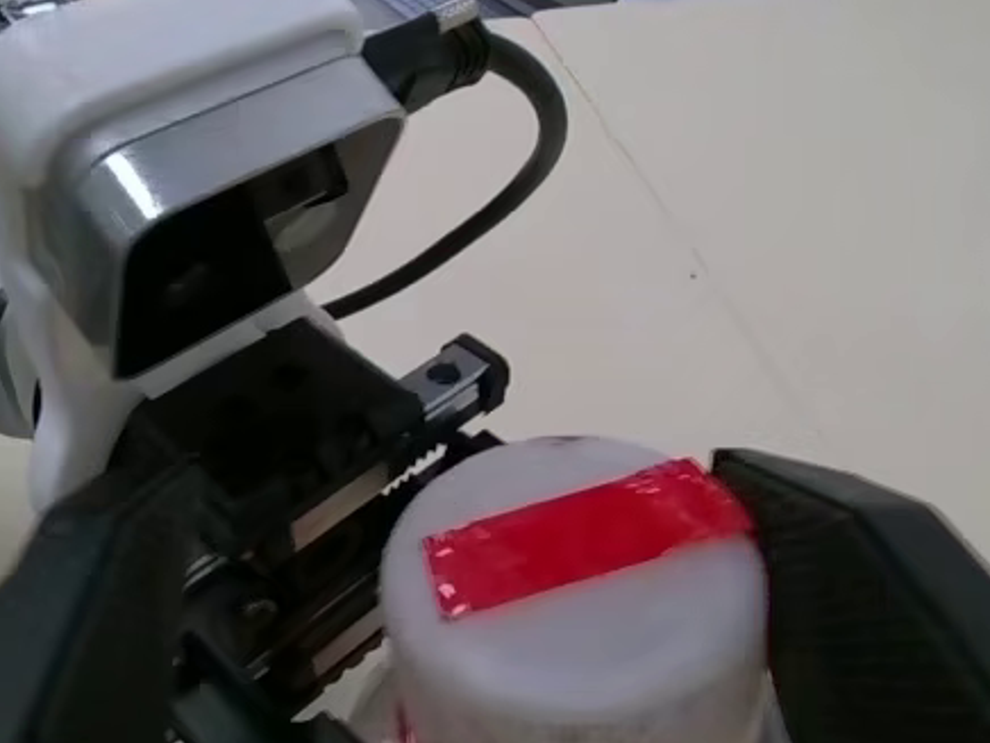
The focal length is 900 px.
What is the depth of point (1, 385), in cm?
20.5
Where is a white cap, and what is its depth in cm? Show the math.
Position in the image: (591, 710)
Endpoints: (394, 646), (764, 638)
Size in the image = √((764 − 394)² + (646 − 638)²) = 370 px
Actual size ≈ 3.5 cm
Distance from the camera = focal length × actual size / size in the image = 900 × 3.5 / 370 = 8.5 cm
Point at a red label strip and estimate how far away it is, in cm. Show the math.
Position in the image: (611, 528)
Endpoints: (433, 578), (727, 491)
Size in the image = √((727 − 433)² + (578 − 491)²) = 307 px
Actual size ≈ 3.1 cm
Distance from the camera = focal length × actual size / size in the image = 900 × 3.1 / 307 = 9.1 cm
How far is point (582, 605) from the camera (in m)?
0.084
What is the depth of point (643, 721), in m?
0.081
